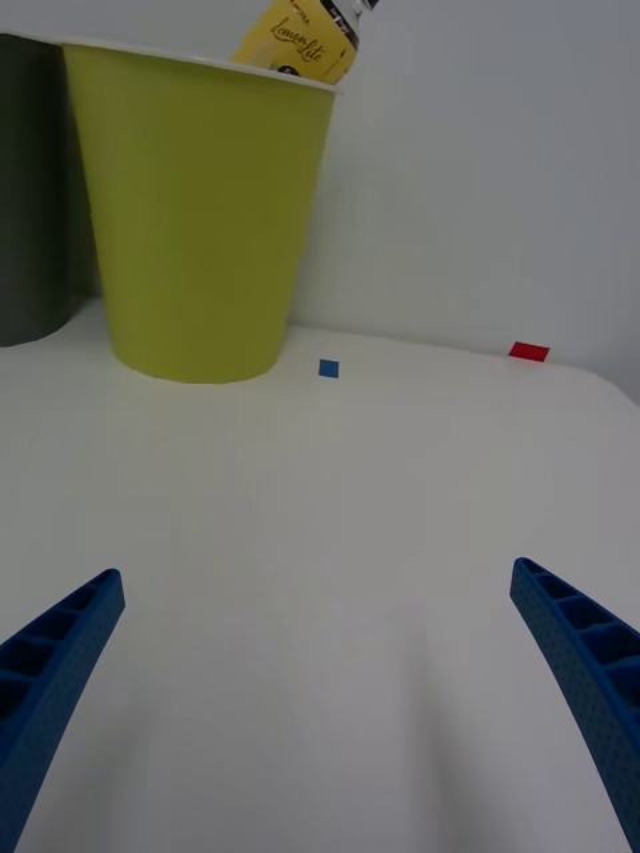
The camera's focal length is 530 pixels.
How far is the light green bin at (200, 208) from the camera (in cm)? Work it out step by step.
Physical size ≈ 22.9 cm
Edges: (154, 375), (200, 63)
Apparent size = √((200 - 154)² + (375 - 63)²) = 315 px
Depth = focal length × physical size / apparent size = 530 × 22.9 / 315 = 38.5 cm
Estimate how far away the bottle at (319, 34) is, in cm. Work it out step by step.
Physical size ≈ 6.7 cm
Edges: (259, 20), (357, 43)
Apparent size = √((357 - 259)² + (43 - 20)²) = 101 px
Depth = focal length × physical size / apparent size = 530 × 6.7 / 101 = 35.2 cm
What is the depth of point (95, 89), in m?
0.331
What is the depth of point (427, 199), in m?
0.530
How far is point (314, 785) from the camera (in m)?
0.194
